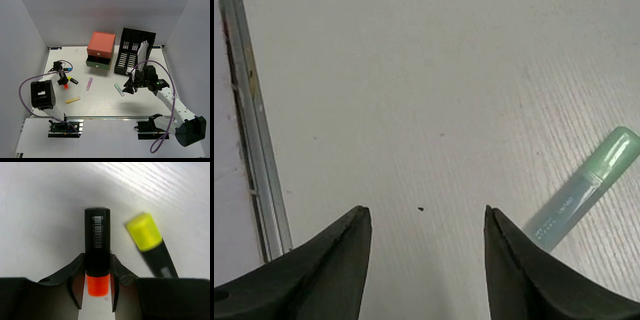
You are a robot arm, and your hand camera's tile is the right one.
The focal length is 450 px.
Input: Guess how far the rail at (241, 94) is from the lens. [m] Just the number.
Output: 0.371
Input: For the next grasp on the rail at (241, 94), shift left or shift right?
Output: left
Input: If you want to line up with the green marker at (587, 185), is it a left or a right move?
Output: right
